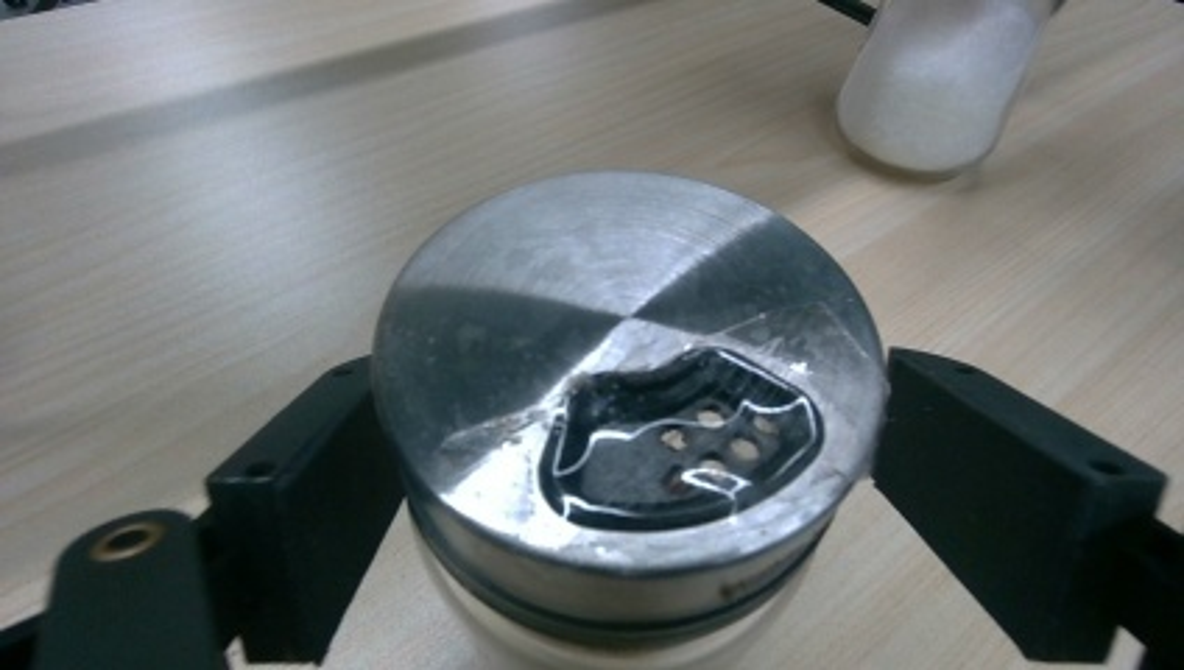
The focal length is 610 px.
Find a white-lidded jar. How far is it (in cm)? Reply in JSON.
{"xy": [939, 71], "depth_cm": 24.2}
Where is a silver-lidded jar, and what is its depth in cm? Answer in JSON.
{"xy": [629, 389], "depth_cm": 8.8}
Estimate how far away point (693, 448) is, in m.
0.084
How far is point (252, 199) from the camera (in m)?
0.274
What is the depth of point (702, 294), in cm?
9.8
